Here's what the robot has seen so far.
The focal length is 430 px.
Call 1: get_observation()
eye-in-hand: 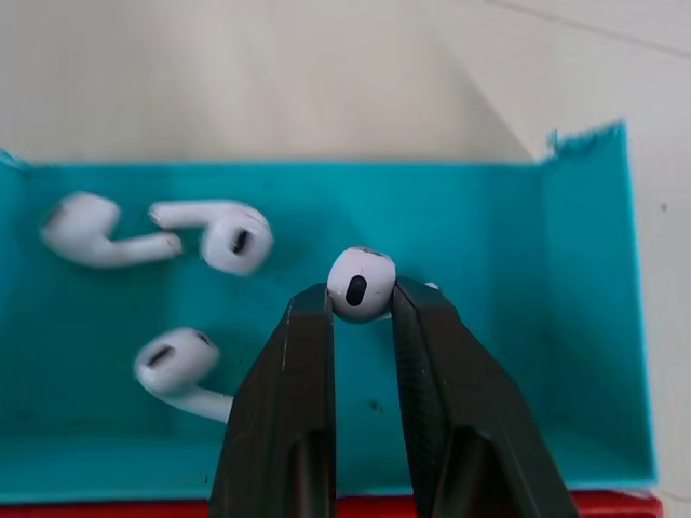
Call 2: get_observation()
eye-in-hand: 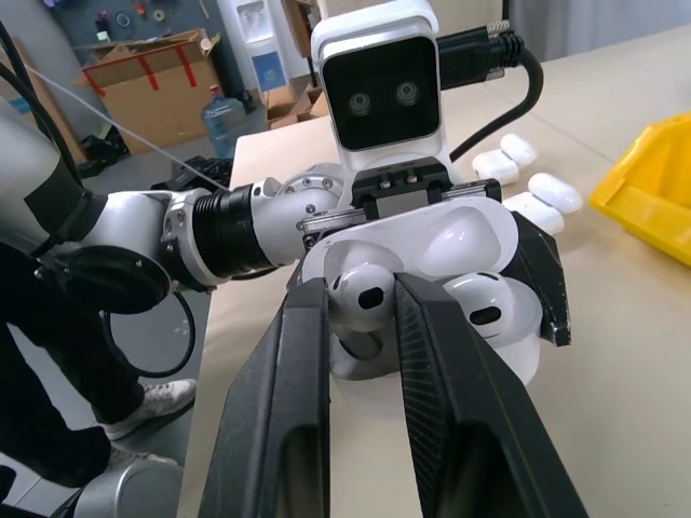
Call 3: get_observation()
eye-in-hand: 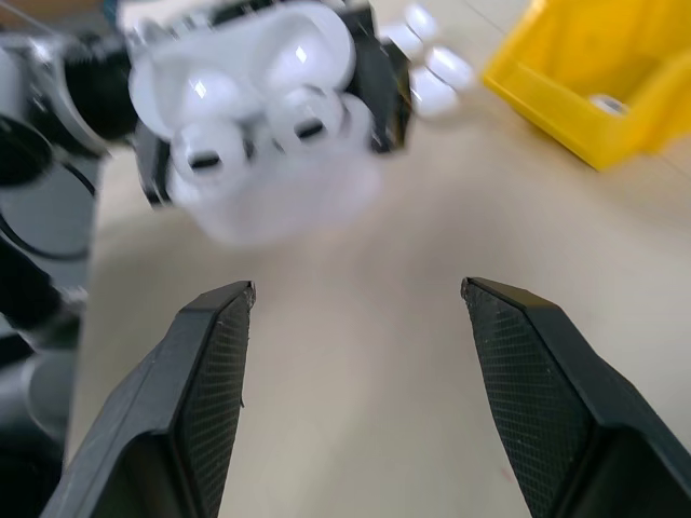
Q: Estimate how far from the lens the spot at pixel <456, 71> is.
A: 12.7 in
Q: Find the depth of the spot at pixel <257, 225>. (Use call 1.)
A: 4.2 in
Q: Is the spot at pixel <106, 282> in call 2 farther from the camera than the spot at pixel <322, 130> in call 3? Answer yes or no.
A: yes
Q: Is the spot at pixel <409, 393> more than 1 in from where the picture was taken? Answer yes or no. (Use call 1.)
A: yes
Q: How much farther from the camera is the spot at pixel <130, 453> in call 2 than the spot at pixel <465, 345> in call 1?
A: 39.3 in
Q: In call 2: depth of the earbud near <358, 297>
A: 4.0 in
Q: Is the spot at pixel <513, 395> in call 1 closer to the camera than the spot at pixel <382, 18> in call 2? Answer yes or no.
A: yes
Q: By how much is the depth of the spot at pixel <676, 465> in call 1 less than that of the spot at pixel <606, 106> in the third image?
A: 6.7 in
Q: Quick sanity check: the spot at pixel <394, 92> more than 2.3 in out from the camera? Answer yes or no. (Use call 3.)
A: yes
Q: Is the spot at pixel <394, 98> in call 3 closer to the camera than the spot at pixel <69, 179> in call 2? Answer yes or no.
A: yes
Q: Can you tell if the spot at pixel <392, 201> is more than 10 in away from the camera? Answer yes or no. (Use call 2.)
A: no
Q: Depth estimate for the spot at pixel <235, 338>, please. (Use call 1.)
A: 4.6 in
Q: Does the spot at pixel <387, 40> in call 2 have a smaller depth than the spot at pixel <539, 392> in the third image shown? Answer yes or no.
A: no
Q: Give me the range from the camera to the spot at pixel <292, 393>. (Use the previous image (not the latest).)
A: 2.4 in
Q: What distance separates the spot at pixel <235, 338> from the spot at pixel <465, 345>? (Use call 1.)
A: 2.7 in
